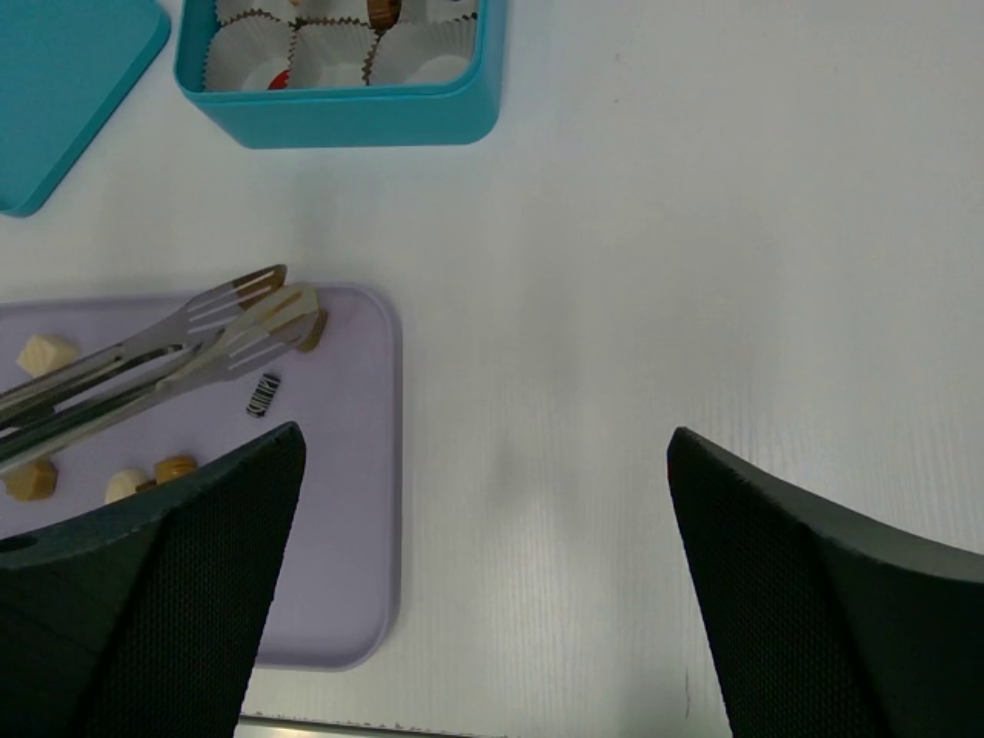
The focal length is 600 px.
Tell me: right or left, which direction moves the gripper away from the lilac tray located at 332,611?
=> Right
Are the robot's fingers to the left of the teal box located at 455,111? Write 1 for yes and 0 for no.
=> 0
To bring the lilac tray located at 332,611 over to the teal box located at 455,111, does the robot need to move it down or up in the image?
=> Up
